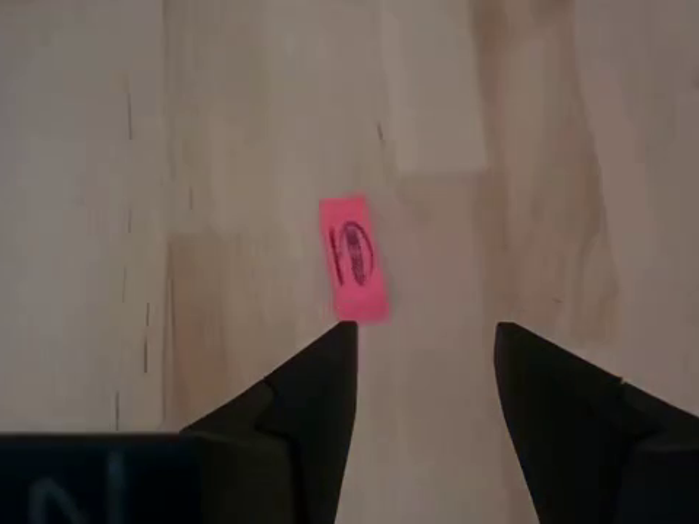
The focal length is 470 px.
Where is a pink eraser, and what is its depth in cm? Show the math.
Location: (361, 300)
Opposite edges: (342, 198), (364, 321)
Size in pixels = sqrt((364 - 342)^2 + (321 - 198)^2) = 125 px
Actual size ≈ 5.2 cm
Depth = focal length * actual size / size in pixels = 470 * 5.2 / 125 = 19.6 cm
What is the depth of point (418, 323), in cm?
19.6
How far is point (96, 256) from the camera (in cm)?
18.2
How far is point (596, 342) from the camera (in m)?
0.207
